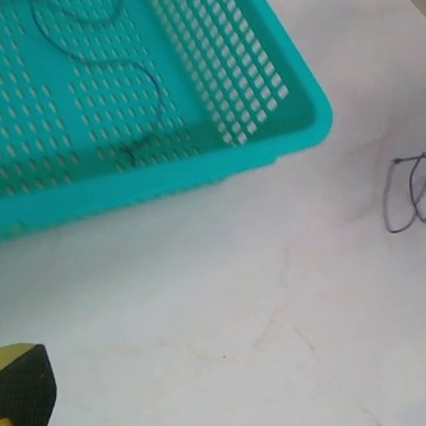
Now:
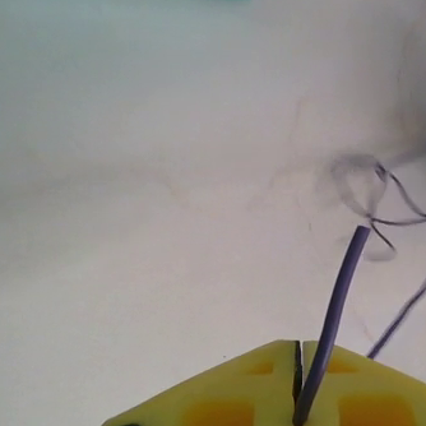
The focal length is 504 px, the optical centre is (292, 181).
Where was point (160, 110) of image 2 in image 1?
[170, 290]
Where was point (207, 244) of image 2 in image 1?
[223, 385]
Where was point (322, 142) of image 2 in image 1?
[310, 272]
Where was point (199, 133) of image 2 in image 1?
[204, 298]
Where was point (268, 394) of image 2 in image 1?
on the gripper
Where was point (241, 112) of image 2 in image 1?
[236, 271]
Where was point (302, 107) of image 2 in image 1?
[288, 249]
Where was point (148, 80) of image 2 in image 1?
[159, 270]
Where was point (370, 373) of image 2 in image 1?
on the gripper
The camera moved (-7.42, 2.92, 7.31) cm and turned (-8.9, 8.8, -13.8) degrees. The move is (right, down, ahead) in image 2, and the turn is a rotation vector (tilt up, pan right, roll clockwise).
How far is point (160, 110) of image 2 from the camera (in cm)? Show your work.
In image 1: (170, 290)
Lens distortion: small
Without the rotation = (170, 290) rotated by (8.9, -8.8, 13.8) degrees = (73, 172)
Disparity in x = 73 - 160 = -87 px
Pixels from centre = 73 - 292 = -219 px
Depth = (focal length * move right - pixels from centre * move ahead) / disparity = (504 * (-7.42) - (-219) * 7.31) / (-87) = (-3739.68 - (-1600.89)) / (-87) = -2138.79 / (-87) = 24.6 cm
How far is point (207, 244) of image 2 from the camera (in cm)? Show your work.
In image 1: (223, 385)
Lens distortion: small
Without the rotation = (223, 385) rotated by (8.9, -8.8, 13.8) degrees = (110, 274)
Disparity in x = 110 - 207 = -97 px
Pixels from centre = 110 - 292 = -182 px
Depth = (focal length * move right - pixels from centre * move ahead) / disparity = (504 * (-7.42) - (-182) * 7.31) / (-97) = (-3739.68 - (-1330.42)) / (-97) = -2409.26 / (-97) = 24.8 cm
